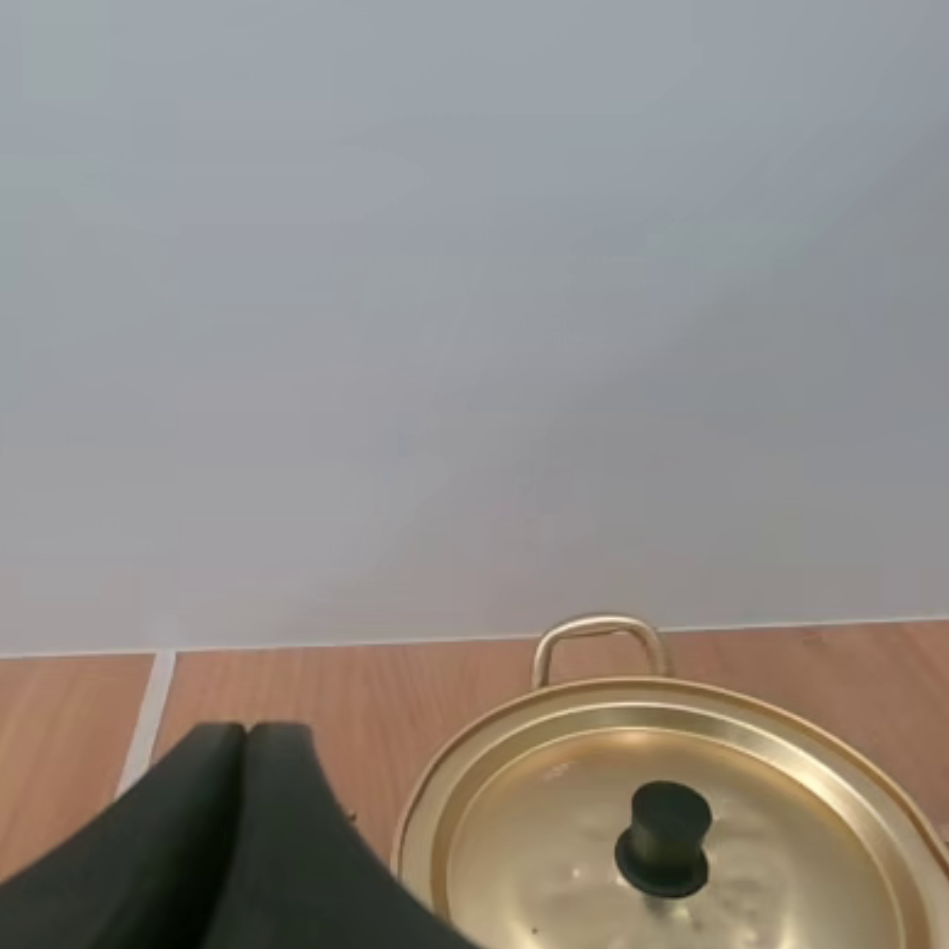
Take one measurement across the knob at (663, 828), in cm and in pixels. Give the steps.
Actual size ≈ 3.3 cm
Endpoints: (660, 896), (666, 781)
Size in pixels = √((666 - 660)² + (896 - 781)²) = 115 px
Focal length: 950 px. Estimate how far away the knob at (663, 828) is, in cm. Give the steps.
Depth = focal length · actual size / size in pixels = 950 · 3.3 / 115 = 27.3 cm
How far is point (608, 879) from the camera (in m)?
0.28
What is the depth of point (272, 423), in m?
0.44
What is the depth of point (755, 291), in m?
0.39
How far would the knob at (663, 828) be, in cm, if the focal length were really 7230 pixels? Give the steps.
Depth = focal length · actual size / size in pixels = 7230 · 3.3 / 115 = 207.5 cm
